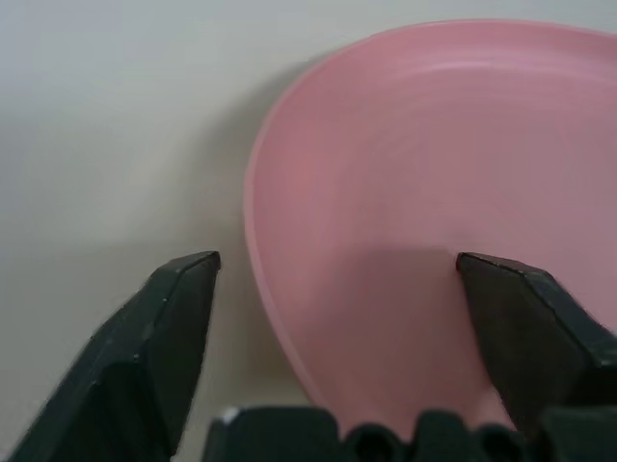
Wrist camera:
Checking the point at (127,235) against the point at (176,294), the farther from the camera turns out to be the point at (127,235).
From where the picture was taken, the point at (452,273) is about 106 millimeters away.
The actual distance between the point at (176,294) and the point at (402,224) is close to 68 millimeters.
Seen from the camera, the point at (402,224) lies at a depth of 113 millimeters.
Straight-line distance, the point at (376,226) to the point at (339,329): 34 millimeters.
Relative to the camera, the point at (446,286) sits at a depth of 104 millimeters.
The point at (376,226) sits 113 millimeters from the camera.
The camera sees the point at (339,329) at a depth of 95 millimeters.
